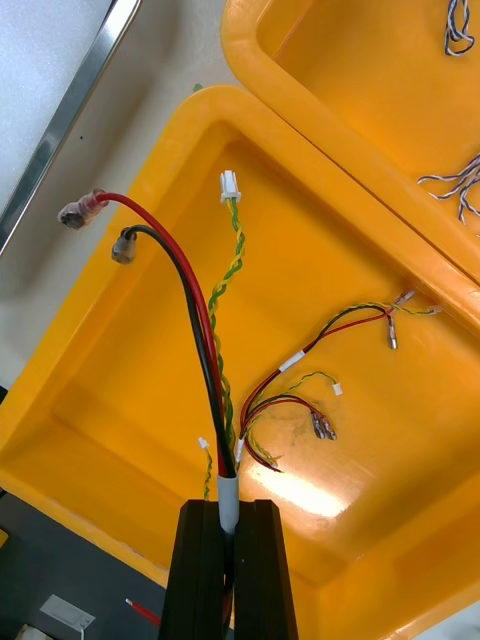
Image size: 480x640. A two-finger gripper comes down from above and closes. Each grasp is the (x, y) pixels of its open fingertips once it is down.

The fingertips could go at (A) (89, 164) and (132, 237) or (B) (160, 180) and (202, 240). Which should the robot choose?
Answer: A

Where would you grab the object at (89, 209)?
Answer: [[85, 171], [129, 231]]

